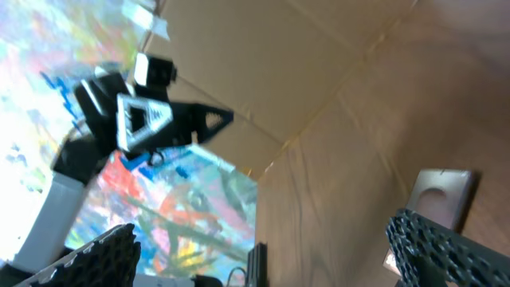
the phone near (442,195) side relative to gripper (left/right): right
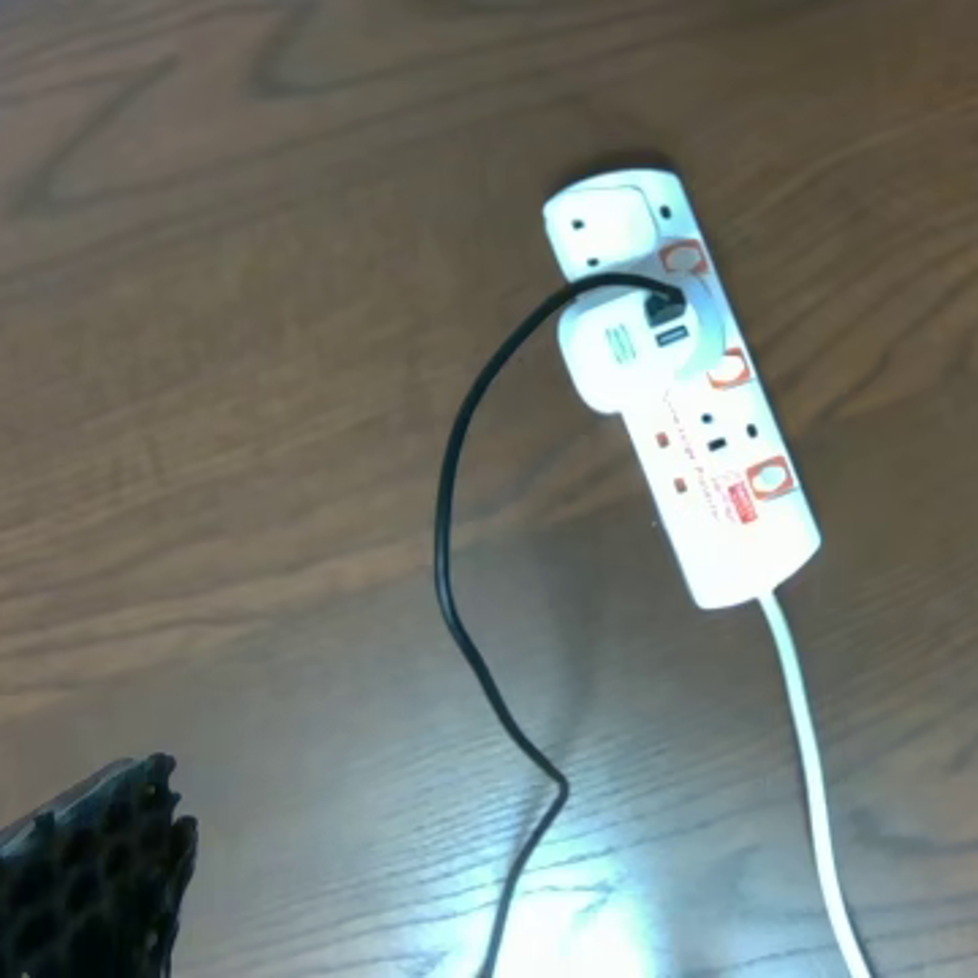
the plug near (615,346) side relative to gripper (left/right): right
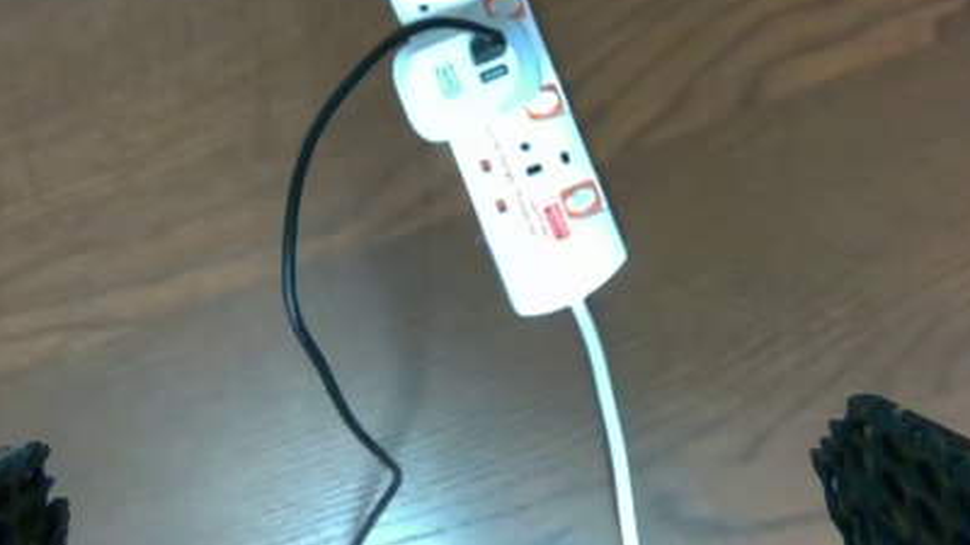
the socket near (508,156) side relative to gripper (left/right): right
